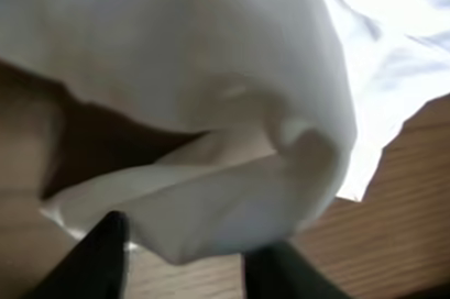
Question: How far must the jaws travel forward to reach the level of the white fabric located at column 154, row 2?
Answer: roughly 54 mm

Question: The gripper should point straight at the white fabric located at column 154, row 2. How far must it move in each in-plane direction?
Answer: left by 7 mm / up by 49 mm

